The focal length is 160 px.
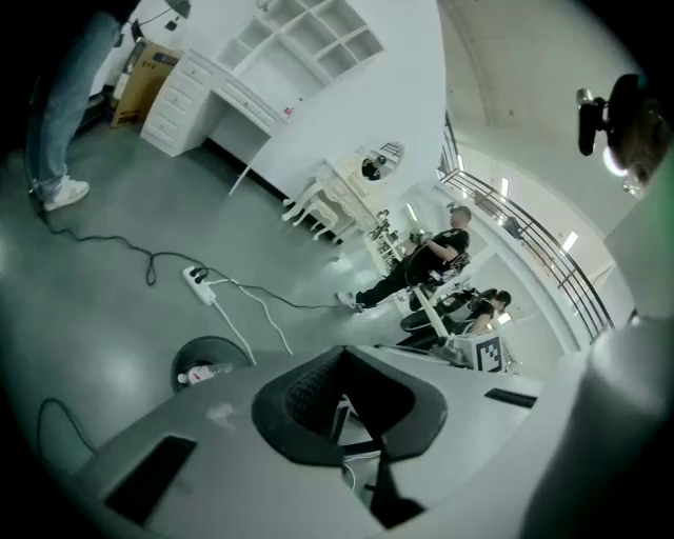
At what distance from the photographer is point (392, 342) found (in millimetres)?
2038

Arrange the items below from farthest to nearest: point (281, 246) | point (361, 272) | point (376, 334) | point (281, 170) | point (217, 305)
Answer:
1. point (361, 272)
2. point (376, 334)
3. point (281, 170)
4. point (281, 246)
5. point (217, 305)

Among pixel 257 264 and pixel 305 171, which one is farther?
pixel 305 171

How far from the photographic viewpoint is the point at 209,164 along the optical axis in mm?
1039

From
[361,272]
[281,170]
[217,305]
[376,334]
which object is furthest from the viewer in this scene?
[361,272]

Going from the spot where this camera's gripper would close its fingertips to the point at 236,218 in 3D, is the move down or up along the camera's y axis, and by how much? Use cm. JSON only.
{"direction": "up", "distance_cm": 42.3}

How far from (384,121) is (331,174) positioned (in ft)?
3.017

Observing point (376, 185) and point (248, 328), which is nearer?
point (248, 328)

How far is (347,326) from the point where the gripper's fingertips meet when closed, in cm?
139.7

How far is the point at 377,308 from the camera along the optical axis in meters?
2.324

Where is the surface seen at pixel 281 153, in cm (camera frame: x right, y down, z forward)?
(-60.9, -120.0, 140.4)

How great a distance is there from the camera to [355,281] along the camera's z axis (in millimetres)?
2267

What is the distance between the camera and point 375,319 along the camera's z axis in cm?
204.1

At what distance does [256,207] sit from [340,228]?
4.204 ft

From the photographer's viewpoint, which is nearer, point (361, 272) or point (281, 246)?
point (281, 246)

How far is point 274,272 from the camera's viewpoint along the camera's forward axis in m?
1.084

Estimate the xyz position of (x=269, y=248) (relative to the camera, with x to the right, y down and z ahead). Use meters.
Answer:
(-0.551, -0.147, 1.175)

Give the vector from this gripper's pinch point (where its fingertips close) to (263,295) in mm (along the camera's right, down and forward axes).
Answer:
(-467, 112, 790)

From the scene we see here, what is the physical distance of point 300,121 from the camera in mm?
1209

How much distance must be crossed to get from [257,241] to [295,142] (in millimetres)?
1126

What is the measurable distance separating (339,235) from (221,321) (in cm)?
199.1

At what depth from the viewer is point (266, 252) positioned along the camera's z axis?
1.138m

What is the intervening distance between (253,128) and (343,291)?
76.73 inches

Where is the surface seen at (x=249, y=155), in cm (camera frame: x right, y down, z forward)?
(-93.4, -115.9, 130.9)

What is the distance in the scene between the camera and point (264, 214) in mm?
1384

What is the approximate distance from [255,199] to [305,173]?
25.66 inches

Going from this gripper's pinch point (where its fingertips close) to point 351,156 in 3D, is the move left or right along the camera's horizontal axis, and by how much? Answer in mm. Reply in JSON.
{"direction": "right", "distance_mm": 118}
